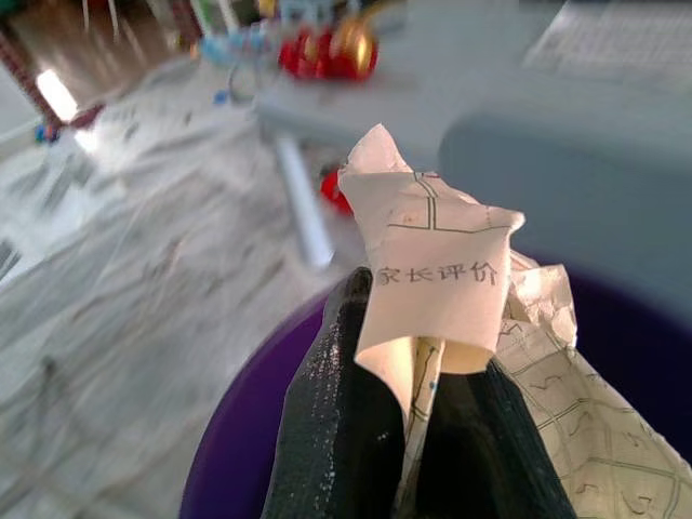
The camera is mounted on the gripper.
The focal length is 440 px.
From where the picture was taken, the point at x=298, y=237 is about 107 centimetres away.
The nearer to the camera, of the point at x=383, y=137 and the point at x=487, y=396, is the point at x=487, y=396.
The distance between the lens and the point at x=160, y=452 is 90 centimetres.
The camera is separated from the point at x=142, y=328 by 113 centimetres.
